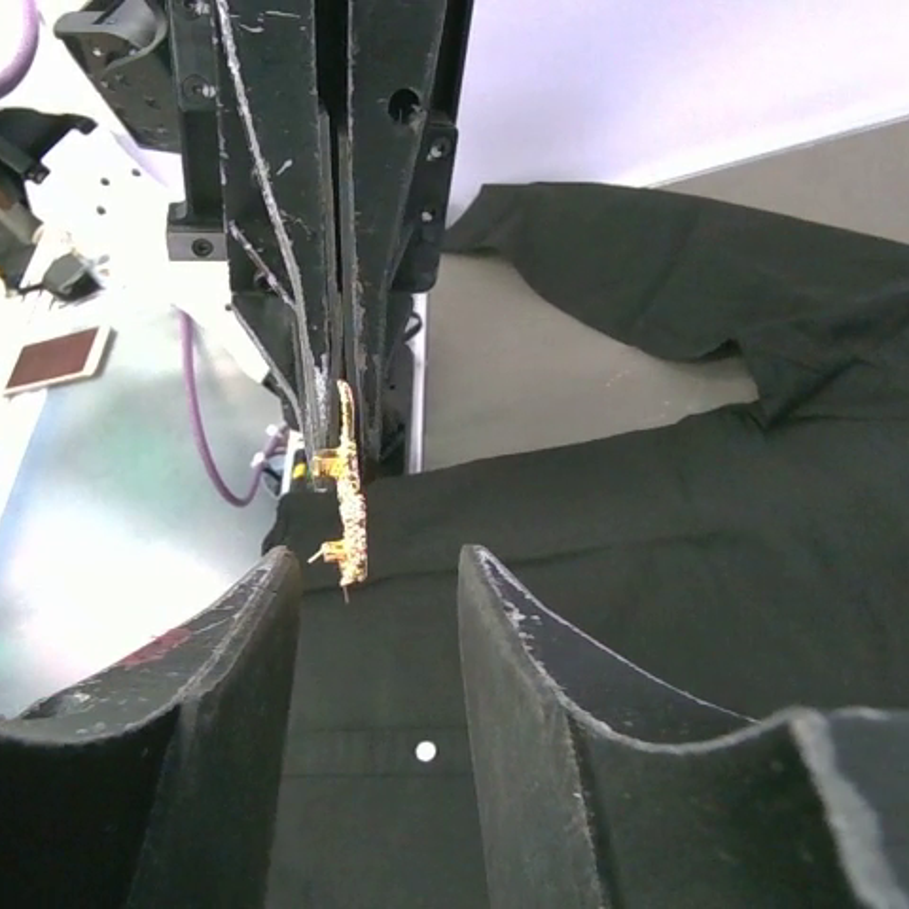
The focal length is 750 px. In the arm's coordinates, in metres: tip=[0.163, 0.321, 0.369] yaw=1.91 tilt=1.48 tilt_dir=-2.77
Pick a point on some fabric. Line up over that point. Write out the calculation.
Fabric: pixel (783, 550)
Where the gripper would land: (593, 821)
Error right in the image ≈ 0.139 m
Error up in the image ≈ 0.146 m
Image right, in the arm's axes = (cos(yaw), sin(yaw)) = (cos(1.91), sin(1.91)) = (-0.333, 0.943)
Image up, in the arm's axes = (-sin(yaw), cos(yaw)) = (-0.943, -0.333)
Move = error right * image right + error up * image up = 0.139 * (-0.333, 0.943) + 0.146 * (-0.943, -0.333) = (-0.184, 0.082) m
Target = tip + move = (0.163, 0.321) + (-0.184, 0.082) = (-0.021, 0.403) m
Distance to move = sqrt((-0.184)^2 + 0.082^2) = 0.201 m
Lined up to begin with (within 0.02 m)? 0.201 >= 0.02, so no
